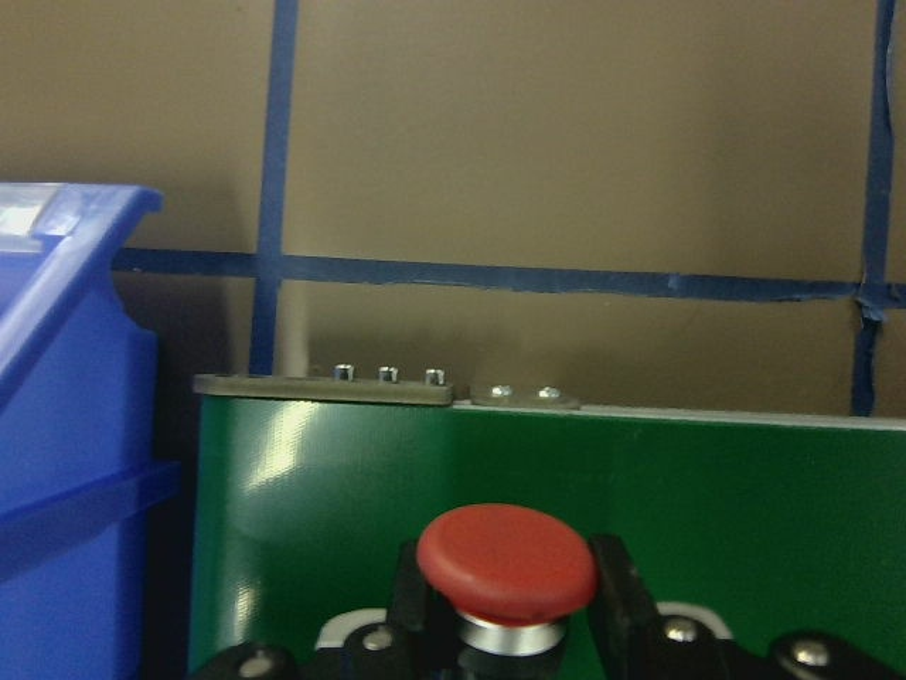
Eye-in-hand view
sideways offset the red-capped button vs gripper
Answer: 0.2 cm to the left
